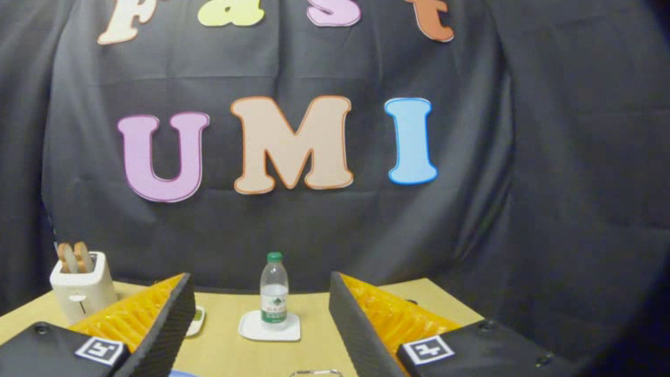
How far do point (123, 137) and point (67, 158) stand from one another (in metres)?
0.257

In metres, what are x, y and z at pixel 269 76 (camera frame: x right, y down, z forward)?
(-0.179, -0.370, 0.765)

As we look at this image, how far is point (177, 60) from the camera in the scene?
70.7 centimetres

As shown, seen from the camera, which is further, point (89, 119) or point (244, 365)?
point (89, 119)

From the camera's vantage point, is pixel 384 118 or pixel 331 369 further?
pixel 384 118

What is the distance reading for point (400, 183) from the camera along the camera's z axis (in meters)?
0.851

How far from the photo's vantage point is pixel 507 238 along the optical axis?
86.3 cm

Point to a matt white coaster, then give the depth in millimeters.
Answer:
(258, 331), 567 millimeters

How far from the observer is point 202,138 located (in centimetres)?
74.4

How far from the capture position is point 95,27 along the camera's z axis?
62.1 cm

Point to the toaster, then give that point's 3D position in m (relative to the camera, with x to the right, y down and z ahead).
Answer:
[82, 286], at (-0.476, 0.249, 0.382)

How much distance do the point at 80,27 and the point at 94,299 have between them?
1.099 m

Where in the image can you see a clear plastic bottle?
(274, 292)

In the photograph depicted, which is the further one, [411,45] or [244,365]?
[411,45]

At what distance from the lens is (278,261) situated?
22.41 inches

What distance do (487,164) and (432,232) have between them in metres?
0.318

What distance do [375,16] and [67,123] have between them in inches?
44.81

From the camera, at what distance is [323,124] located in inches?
31.57

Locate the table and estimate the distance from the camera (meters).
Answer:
(247, 373), 0.417 meters

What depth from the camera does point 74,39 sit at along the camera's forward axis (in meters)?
0.601

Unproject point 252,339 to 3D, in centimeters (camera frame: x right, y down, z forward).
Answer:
(-15.5, 38.1, 53.3)
